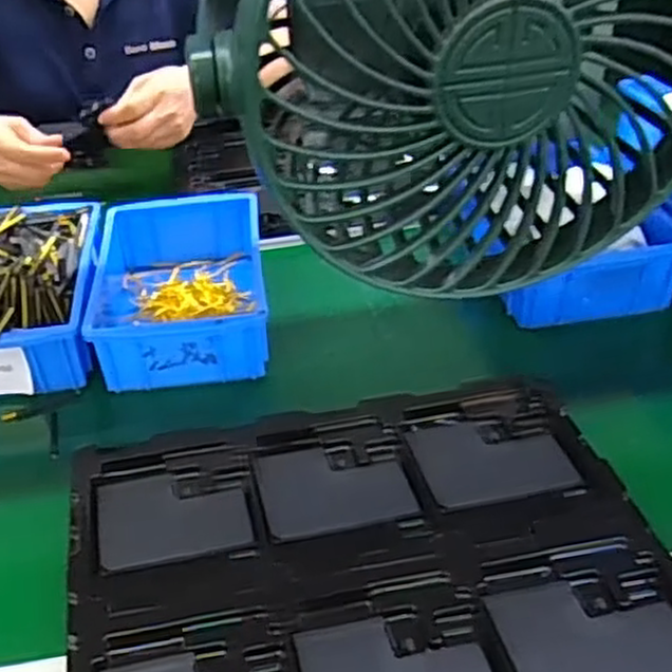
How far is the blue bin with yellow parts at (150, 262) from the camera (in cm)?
65.1
